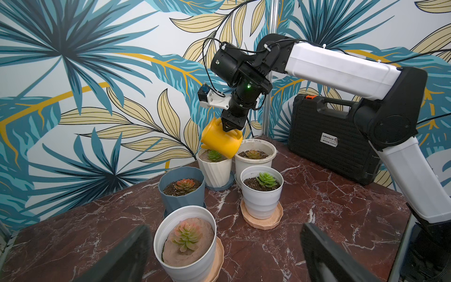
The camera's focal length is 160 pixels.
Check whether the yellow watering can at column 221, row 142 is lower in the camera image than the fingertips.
No.
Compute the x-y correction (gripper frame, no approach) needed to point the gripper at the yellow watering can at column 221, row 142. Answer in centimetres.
The sideways and vertical offset from the gripper's axis to the yellow watering can at column 221, row 142 is 1.3 centimetres left and 15.2 centimetres down.
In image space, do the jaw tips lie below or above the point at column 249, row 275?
In the image, the jaw tips are above the point at column 249, row 275.
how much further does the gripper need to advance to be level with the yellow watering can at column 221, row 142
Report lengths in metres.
The yellow watering can at column 221, row 142 lies ahead of the gripper tips, along the gripper axis, by 0.393 metres.
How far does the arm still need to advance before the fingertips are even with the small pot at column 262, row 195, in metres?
Only counting the approach direction, the small pot at column 262, row 195 is forward of the fingertip plane by 0.262 metres.
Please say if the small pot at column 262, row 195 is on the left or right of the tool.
With respect to the fingers, the small pot at column 262, row 195 is located on the right.
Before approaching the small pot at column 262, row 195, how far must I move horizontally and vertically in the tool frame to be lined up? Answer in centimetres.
The alignment correction needed for the small pot at column 262, row 195 in gripper coordinates is 10.2 centimetres right and 23.5 centimetres down.
